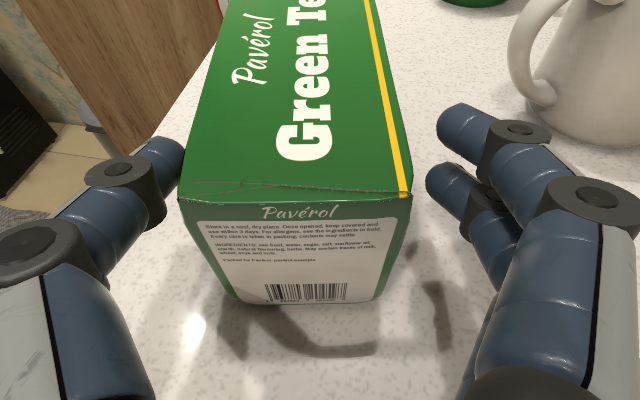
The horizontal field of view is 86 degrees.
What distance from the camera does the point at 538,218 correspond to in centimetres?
7.0

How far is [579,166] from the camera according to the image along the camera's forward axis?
0.193m

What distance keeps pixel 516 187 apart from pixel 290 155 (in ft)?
0.190

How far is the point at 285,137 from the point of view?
9.8cm

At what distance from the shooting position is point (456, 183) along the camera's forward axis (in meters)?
0.120

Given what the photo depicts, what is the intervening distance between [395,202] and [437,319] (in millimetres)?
81

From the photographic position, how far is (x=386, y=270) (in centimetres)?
11.9

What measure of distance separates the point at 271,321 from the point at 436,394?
69 millimetres

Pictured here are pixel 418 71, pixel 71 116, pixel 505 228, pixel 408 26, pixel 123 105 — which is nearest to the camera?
pixel 505 228

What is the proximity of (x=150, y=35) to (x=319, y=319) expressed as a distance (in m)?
0.496

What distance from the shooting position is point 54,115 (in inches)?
60.54

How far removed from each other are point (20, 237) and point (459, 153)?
12.0cm

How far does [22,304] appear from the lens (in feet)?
0.200

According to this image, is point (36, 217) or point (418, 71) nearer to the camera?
point (418, 71)

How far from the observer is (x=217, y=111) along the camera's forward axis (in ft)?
0.345

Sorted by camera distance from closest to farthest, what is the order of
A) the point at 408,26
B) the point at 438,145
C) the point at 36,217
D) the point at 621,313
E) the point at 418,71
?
the point at 621,313 → the point at 438,145 → the point at 418,71 → the point at 408,26 → the point at 36,217

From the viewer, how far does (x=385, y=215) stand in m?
0.091

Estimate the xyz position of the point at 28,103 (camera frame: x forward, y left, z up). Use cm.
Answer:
(135.0, 115.0, 38.1)

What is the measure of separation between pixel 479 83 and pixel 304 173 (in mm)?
202

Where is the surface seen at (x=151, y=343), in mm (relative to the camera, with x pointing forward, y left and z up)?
(139, 69, -58)

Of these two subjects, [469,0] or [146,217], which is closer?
[146,217]

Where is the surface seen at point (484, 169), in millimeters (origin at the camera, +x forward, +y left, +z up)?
(103, -49, 9)

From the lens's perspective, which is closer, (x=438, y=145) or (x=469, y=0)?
(x=438, y=145)
